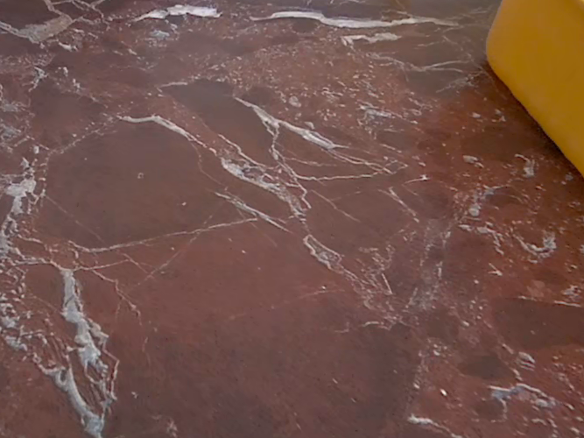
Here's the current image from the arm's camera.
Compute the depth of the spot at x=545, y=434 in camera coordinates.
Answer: 23.9 centimeters
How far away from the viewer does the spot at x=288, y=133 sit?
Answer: 31.5 centimeters
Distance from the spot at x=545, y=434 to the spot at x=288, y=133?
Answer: 15.3 centimeters
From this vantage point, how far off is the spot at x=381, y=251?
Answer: 27.6 centimeters
